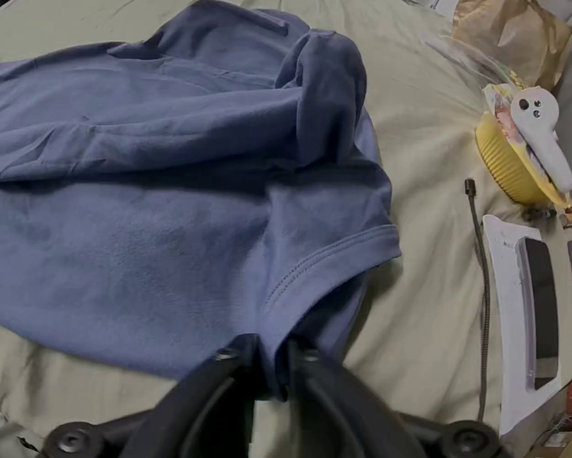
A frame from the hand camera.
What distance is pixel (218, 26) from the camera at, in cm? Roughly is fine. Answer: Its depth is about 22 cm.
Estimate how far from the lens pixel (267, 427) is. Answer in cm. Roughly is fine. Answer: About 11 cm.
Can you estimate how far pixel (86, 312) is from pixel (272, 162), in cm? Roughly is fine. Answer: The distance is about 15 cm.
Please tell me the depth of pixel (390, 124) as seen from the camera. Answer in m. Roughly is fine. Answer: 0.23 m from the camera.
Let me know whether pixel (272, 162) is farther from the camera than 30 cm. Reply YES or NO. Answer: NO
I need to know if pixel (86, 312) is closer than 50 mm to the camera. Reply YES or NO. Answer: NO
